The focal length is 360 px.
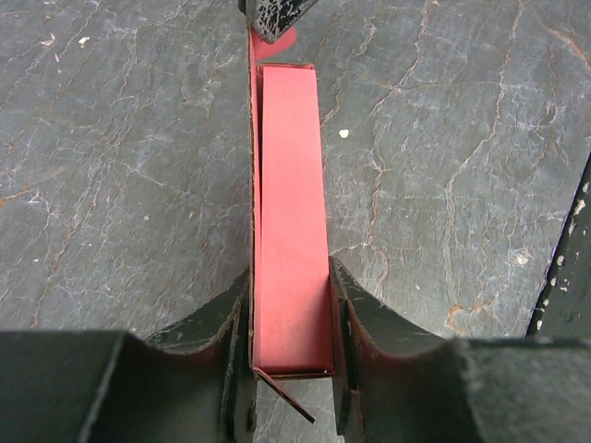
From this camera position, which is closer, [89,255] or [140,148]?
[89,255]

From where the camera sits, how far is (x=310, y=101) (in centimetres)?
14.9

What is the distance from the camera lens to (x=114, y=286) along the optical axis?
197 mm

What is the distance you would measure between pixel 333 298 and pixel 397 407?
0.197 feet

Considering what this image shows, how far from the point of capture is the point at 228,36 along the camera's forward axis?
0.271 metres

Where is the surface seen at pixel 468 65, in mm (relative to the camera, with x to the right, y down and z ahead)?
(127, -119, 273)

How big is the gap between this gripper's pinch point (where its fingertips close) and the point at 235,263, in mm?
67

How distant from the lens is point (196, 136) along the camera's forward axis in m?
0.236

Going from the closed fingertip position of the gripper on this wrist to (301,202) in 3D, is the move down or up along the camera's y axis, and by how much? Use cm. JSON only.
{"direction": "up", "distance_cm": 2.7}

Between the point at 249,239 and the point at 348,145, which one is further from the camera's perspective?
the point at 348,145

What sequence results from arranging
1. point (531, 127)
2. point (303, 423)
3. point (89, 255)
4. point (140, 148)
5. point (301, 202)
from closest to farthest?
point (301, 202) < point (303, 423) < point (89, 255) < point (140, 148) < point (531, 127)

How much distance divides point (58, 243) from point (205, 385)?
0.651 feet

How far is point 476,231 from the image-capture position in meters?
0.221

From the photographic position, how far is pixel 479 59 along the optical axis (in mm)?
276

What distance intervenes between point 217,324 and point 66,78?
251 mm

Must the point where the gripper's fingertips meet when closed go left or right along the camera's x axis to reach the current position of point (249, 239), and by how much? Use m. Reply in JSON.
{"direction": "left", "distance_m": 0.028}

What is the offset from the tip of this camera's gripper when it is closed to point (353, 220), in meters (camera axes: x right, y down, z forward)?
(0.034, -0.021, 0.070)

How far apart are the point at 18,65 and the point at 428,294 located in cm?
31.3

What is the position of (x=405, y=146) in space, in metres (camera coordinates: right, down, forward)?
(0.070, -0.051, 0.242)

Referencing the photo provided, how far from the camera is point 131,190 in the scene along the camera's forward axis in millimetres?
220

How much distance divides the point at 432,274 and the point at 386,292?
0.098ft

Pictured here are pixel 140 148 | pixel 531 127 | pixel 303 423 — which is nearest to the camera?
pixel 303 423

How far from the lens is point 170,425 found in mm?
47

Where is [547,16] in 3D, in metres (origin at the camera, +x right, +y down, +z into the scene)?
(0.205, -0.172, 0.299)

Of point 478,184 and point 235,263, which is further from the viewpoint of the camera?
point 478,184

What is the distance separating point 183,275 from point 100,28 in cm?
20.6

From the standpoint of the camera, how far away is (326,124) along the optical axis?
245mm
